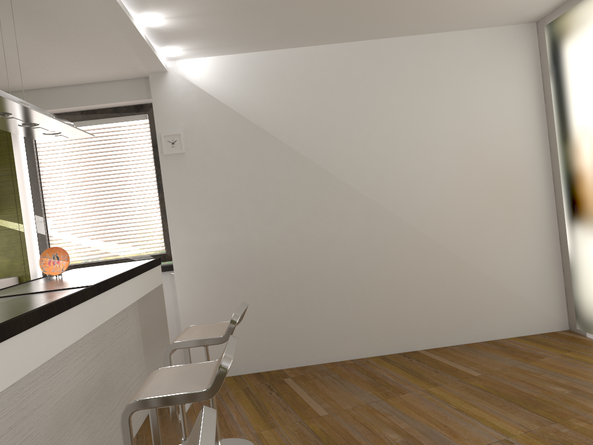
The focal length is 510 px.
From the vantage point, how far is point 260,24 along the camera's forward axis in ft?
12.4

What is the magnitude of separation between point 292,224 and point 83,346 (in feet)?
7.05

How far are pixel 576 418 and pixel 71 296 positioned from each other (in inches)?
109

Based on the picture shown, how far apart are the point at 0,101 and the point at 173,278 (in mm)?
2545

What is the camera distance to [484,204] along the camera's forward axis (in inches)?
179

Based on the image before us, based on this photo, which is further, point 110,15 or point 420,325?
point 420,325

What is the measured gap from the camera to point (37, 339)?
71.3 inches

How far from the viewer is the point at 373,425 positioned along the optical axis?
10.3 feet

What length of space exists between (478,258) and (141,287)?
2906 millimetres

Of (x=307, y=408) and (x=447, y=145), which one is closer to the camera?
(x=307, y=408)

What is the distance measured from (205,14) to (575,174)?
124 inches

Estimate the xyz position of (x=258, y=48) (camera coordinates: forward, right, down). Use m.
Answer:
(4.33, -0.32, -1.47)

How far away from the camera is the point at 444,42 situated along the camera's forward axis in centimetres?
450

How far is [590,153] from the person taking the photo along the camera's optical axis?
3981 millimetres

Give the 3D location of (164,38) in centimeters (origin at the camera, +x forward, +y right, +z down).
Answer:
(383, -98, -137)

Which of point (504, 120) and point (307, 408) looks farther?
point (504, 120)

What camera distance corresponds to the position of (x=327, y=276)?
4488 mm

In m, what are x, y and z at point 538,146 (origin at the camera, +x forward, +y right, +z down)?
(4.56, 2.15, -0.67)

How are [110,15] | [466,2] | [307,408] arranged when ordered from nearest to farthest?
[110,15] → [307,408] → [466,2]

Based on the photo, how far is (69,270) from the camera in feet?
12.1

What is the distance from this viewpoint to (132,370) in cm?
354

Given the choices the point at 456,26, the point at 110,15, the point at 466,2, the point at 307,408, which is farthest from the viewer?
the point at 456,26

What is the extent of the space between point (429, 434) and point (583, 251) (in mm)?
2271
